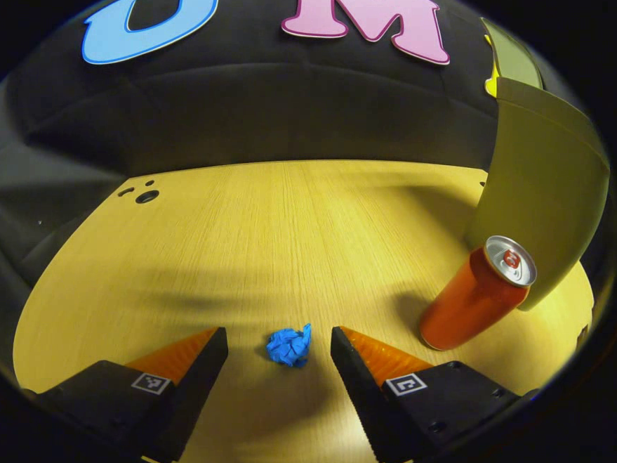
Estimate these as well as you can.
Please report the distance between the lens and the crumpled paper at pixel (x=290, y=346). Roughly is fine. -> I'd estimate 16 cm.
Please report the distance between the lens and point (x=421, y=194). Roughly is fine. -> I'd estimate 40 cm.
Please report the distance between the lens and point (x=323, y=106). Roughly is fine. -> I'd estimate 37 cm.
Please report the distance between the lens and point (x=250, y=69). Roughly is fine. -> I'd estimate 28 cm.
